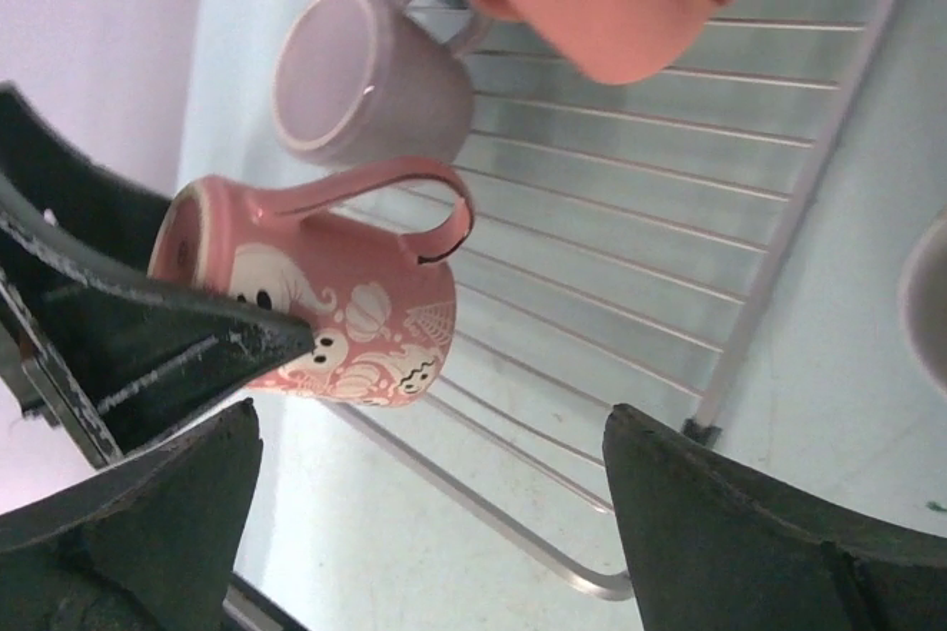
Which sideways direction, as seen in the image, moves the gripper toward the speckled pink mug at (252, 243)?
a: right
b: left
b
Looking at the picture, would you say the speckled pink mug is left or right of the dish rack at (644, 182)?
a: right
b: left
b
Does the dish rack at (644, 182) lie closer to the camera than the speckled pink mug, or farther from it?
a: closer
b: farther
b
